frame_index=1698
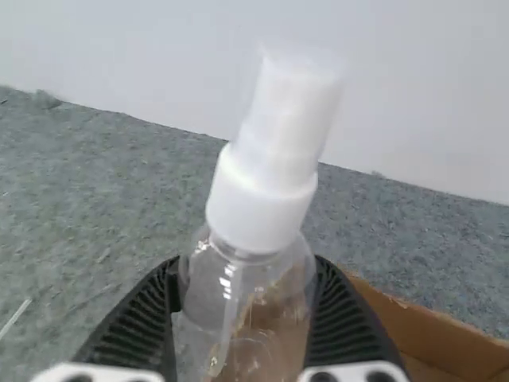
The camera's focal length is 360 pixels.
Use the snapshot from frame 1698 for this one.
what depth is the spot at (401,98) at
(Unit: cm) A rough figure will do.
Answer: 43 centimeters.
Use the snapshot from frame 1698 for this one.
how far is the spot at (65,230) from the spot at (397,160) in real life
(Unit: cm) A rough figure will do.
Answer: 41 centimeters.
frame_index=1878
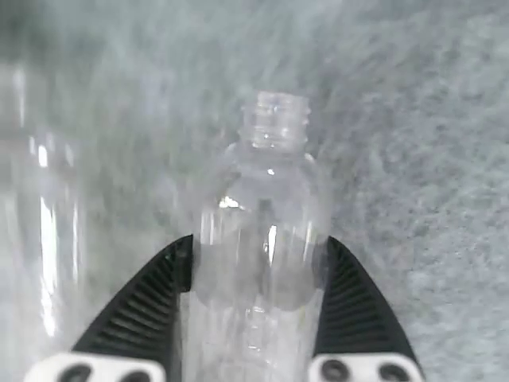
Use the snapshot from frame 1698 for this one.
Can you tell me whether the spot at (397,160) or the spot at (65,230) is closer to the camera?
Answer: The spot at (65,230).
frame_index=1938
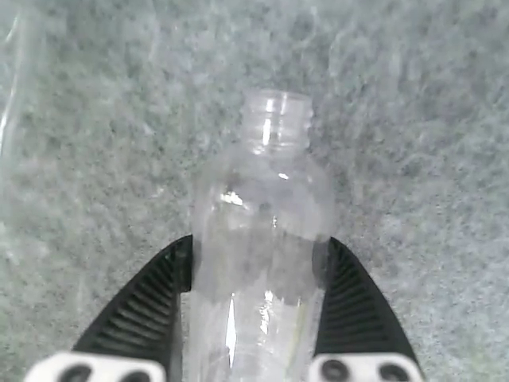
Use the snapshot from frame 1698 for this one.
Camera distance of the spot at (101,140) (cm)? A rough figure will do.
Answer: 48 centimeters.
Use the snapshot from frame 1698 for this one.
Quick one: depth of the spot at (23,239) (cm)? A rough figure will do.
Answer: 35 centimeters.
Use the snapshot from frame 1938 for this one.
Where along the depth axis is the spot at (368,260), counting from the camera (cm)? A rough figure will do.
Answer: 14 centimeters.
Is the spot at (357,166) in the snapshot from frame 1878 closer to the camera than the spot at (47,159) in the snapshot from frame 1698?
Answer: Yep.
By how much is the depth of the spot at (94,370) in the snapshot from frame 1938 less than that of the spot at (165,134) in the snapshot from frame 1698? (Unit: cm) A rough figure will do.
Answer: 44 centimeters.
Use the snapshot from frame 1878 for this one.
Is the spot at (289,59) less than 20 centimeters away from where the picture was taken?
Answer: Yep.
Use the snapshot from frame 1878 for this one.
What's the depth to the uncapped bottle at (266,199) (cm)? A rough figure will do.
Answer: 12 centimeters.
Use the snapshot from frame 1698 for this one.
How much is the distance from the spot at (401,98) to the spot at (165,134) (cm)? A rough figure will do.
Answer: 31 centimeters.
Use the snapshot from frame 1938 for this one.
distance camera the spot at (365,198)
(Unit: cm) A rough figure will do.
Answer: 13 centimeters.
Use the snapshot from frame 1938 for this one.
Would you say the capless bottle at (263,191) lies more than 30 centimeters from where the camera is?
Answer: Nope.
